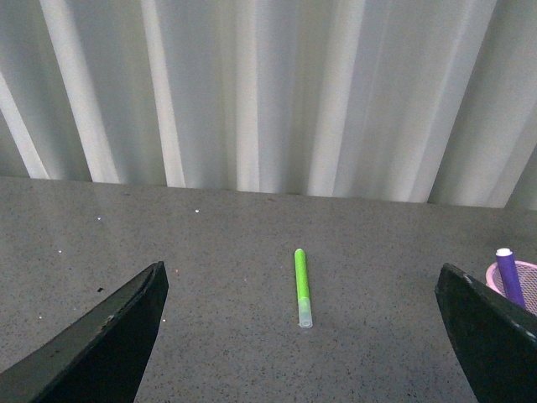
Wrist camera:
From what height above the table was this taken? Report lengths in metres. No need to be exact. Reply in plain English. The camera is at 0.34 m.
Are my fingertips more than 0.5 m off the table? No.
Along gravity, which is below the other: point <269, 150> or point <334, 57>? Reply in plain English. It's point <269, 150>.
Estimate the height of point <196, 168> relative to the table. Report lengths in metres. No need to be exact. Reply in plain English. It's 0.04 m up.
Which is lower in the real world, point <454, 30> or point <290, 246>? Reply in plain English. It's point <290, 246>.
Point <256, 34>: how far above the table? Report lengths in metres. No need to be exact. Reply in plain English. Its height is 0.30 m.
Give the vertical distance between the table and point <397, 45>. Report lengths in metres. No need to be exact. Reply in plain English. Its height is 0.29 m.
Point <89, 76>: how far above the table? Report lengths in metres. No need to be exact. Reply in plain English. It's 0.22 m up.
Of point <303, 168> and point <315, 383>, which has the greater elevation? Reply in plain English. It's point <303, 168>.
